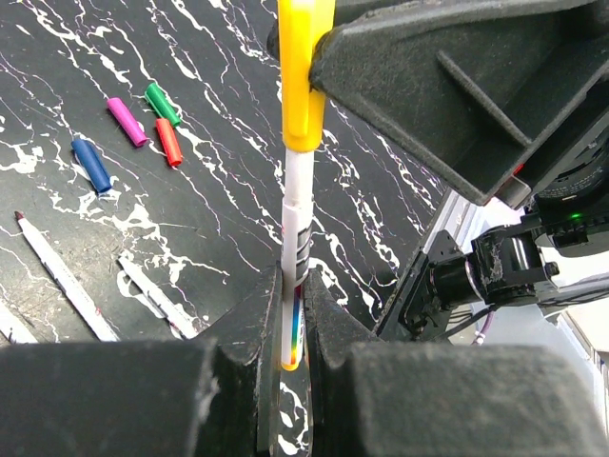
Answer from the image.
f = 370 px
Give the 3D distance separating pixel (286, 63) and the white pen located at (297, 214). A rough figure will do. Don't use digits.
Two inches

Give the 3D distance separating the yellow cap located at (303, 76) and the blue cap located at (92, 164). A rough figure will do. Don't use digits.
Ten inches

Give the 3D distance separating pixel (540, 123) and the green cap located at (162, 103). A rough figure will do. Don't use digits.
Twelve inches

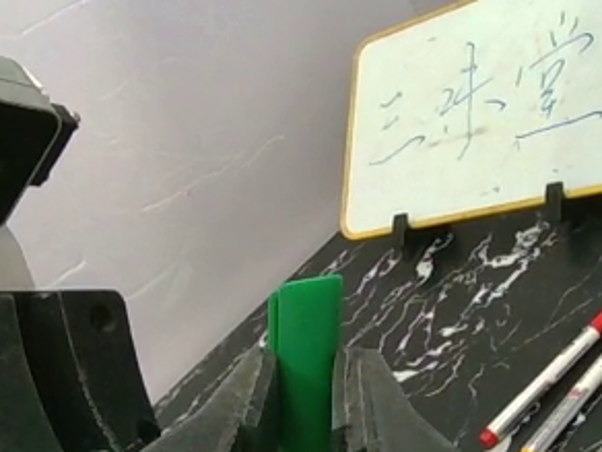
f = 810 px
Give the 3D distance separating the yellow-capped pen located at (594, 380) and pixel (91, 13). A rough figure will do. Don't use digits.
Twenty-one inches

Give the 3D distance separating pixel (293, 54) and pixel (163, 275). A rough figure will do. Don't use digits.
Ten inches

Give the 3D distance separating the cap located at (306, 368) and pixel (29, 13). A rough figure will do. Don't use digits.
Twenty-six inches

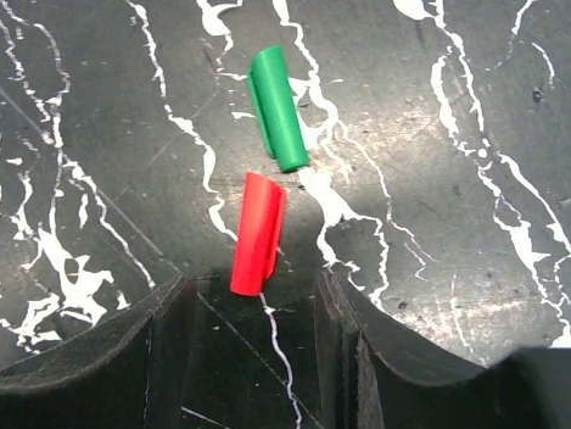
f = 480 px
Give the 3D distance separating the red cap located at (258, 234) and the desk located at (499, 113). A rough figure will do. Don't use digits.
Four inches

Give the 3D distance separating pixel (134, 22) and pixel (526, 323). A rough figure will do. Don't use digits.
Seven inches

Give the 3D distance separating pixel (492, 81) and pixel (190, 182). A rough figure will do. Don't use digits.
Four inches

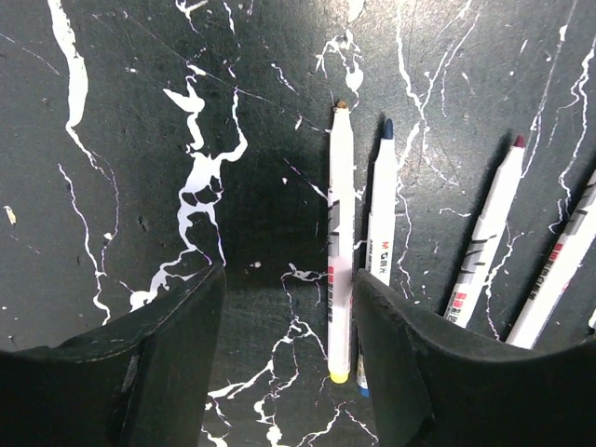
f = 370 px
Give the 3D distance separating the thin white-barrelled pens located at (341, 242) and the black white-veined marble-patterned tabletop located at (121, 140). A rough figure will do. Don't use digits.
Three inches

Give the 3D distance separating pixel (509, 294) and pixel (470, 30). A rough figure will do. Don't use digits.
Five inches

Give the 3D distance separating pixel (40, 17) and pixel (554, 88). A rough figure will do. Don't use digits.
Seven inches

